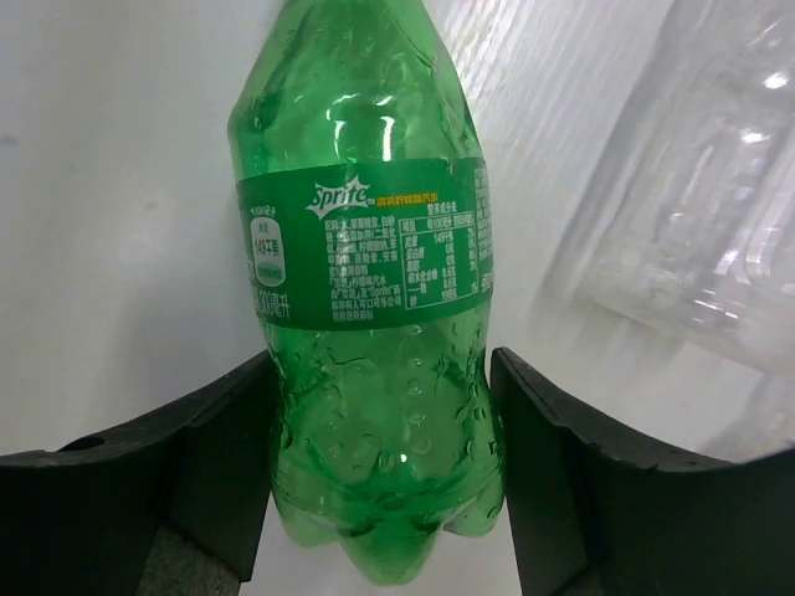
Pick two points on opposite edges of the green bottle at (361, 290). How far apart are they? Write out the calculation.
True size ≈ 5.3 cm
Opposite edges: (255, 303), (492, 274)
Size in the image = √((492 − 255)² + (303 − 274)²) = 239 px
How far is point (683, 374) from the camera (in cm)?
19.4
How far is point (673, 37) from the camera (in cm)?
16.3
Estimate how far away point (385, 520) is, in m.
0.102
